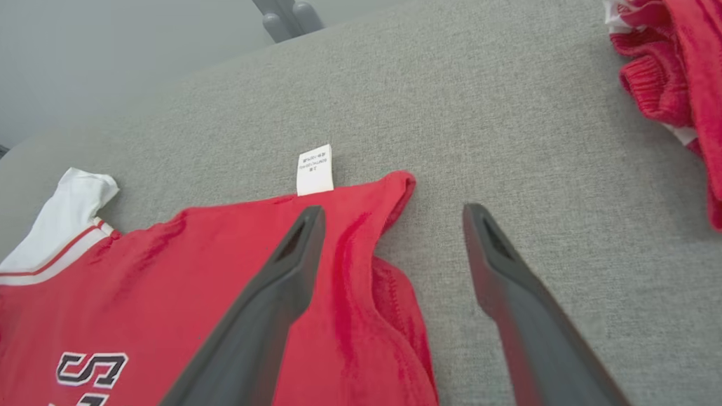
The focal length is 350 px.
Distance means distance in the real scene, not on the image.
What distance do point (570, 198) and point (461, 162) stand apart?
6.5 centimetres

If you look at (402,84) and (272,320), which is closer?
(272,320)

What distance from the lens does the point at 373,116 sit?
0.26 meters

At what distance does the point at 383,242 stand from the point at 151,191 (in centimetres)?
23.5

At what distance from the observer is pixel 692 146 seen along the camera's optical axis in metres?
0.16

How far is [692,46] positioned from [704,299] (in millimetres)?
112

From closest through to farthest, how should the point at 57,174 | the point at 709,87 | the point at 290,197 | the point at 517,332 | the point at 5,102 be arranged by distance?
the point at 517,332, the point at 709,87, the point at 290,197, the point at 57,174, the point at 5,102

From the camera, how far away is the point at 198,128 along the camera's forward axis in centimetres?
34.0

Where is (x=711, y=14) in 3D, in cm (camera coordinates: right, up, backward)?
(15.6, 8.4, -13.4)

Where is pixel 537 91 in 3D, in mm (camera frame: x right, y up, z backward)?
(116, 73, -215)

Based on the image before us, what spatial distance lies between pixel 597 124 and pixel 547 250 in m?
0.08

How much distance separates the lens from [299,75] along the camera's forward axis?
32.4 centimetres

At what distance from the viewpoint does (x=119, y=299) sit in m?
0.27

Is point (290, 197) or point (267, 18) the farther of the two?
point (267, 18)

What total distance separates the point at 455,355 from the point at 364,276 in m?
0.06

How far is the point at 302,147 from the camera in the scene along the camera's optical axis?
10.69 inches

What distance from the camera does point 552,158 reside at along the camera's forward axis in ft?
0.63

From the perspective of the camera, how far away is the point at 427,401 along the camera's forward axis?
0.528ft

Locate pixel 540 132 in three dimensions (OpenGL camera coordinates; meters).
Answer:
(0.110, 0.043, -0.202)

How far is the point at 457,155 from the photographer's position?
0.711ft

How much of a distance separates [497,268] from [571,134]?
15.7cm

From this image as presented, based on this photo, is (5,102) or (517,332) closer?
(517,332)

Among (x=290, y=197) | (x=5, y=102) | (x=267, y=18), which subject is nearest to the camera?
(x=290, y=197)
